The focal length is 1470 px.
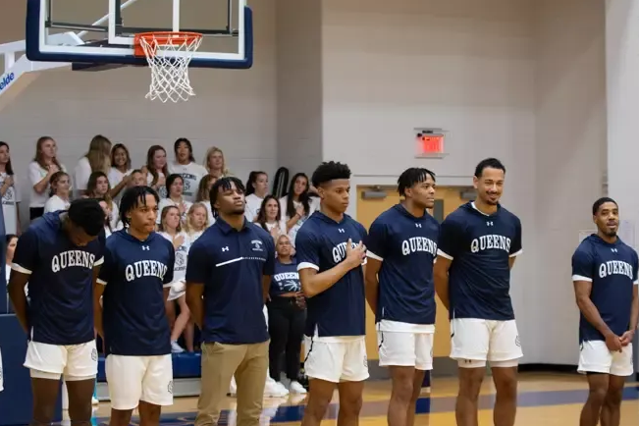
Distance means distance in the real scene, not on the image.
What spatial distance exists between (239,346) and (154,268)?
69 centimetres

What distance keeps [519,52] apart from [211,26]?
883 cm

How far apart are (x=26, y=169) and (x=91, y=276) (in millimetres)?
9640

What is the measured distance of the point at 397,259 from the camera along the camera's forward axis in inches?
373

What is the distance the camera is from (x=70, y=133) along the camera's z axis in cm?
1830

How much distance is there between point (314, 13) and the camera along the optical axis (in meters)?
18.9

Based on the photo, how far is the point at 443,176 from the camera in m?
19.6

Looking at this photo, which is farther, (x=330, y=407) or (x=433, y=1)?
(x=433, y=1)

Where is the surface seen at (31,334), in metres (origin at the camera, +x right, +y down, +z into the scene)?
(-1.67, 0.70, 8.54)

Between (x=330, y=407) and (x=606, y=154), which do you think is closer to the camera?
(x=330, y=407)

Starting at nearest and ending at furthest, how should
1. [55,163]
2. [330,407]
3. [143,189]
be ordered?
[143,189]
[330,407]
[55,163]

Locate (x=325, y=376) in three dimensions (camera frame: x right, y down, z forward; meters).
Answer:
(0.04, 1.01, 9.07)

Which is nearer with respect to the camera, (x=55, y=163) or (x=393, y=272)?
(x=393, y=272)

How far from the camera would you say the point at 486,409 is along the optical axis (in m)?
14.6

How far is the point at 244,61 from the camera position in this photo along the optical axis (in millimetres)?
12077

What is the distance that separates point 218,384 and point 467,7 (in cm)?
1197

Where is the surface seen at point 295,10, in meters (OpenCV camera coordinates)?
(-0.31, -2.65, 19.26)

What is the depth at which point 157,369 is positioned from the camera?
8748 millimetres

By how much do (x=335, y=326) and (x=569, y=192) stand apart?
11.3 m

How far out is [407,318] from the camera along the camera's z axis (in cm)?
946

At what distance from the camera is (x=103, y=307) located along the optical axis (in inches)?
348

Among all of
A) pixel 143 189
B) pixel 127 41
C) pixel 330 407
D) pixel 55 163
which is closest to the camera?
pixel 143 189

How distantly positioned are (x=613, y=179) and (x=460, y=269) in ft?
29.8
